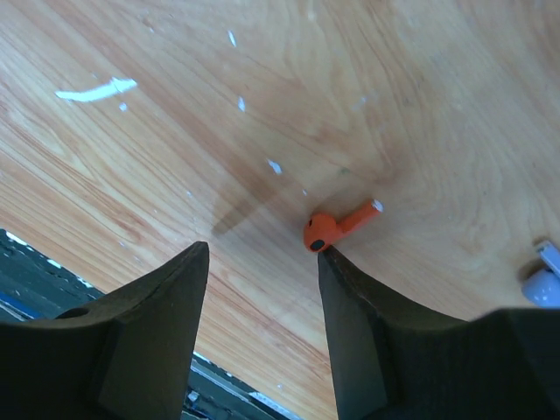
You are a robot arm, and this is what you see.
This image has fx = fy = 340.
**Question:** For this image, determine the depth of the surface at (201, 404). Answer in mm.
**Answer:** That's 259 millimetres.

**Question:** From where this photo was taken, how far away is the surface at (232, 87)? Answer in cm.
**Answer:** Roughly 11.5 centimetres.

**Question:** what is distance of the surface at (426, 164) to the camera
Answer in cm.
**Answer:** Roughly 12.0 centimetres from the viewpoint.

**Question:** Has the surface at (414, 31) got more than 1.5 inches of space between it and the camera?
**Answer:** Yes.

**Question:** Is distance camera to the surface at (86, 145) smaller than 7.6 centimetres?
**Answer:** No.

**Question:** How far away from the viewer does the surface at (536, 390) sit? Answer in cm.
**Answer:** Its depth is about 3.1 centimetres.

